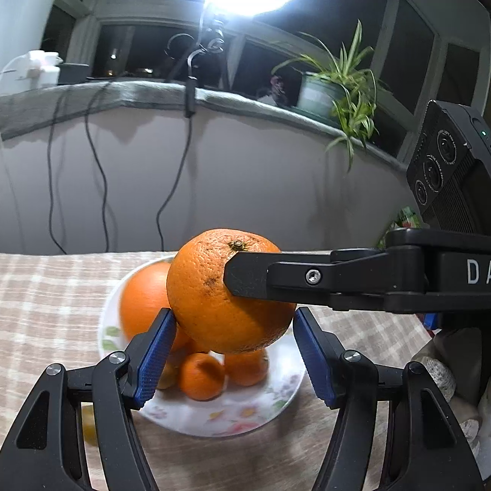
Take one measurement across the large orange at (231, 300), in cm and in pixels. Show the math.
Real span ≈ 6.8 cm
Opposite edges: (210, 230), (246, 350)
Span in the image = sqrt((246 - 210)^2 + (350 - 230)^2) = 125 px
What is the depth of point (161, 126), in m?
0.328
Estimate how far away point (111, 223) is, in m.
0.415
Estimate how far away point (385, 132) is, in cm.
132.4
